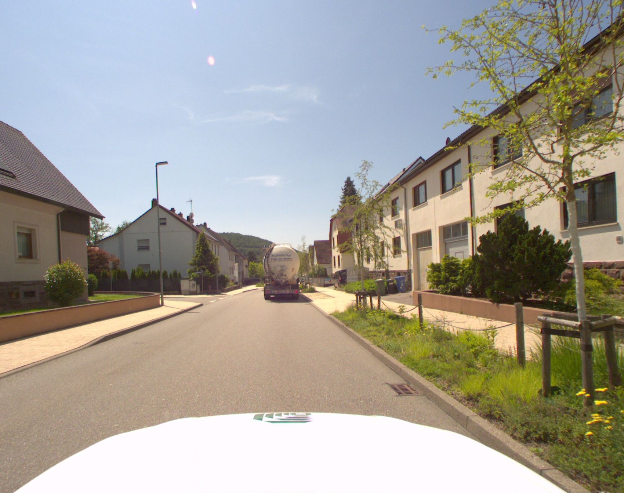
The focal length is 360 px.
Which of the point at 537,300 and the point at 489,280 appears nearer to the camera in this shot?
the point at 537,300

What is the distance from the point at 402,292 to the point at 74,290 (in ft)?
61.4

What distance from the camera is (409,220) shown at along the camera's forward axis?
24.6 metres

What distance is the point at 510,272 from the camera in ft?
35.0

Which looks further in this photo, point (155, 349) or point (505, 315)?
point (505, 315)

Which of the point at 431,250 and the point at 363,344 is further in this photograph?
the point at 431,250

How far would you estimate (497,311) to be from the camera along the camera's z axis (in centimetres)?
1012

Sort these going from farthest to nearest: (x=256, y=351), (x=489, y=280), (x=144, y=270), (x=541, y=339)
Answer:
(x=144, y=270) → (x=489, y=280) → (x=256, y=351) → (x=541, y=339)

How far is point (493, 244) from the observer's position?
33.3 feet

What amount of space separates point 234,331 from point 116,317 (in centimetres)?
641

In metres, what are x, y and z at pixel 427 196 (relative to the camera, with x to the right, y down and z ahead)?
(6.56, -2.74, 21.83)

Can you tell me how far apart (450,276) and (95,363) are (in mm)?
12577

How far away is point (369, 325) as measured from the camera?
9975 millimetres

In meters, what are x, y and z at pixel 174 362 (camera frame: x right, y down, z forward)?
(-2.64, 2.18, 6.39)

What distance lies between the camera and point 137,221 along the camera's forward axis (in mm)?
41109

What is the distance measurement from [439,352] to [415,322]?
339 cm

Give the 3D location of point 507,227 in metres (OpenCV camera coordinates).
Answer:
(5.28, -0.47, 10.43)

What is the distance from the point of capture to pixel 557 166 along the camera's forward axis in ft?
11.3

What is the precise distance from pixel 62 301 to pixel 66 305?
238 mm

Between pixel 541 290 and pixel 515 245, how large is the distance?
1.27 metres

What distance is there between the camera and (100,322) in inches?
462

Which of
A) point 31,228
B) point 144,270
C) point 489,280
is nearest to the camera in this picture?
point 489,280

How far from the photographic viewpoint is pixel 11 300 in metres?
12.6
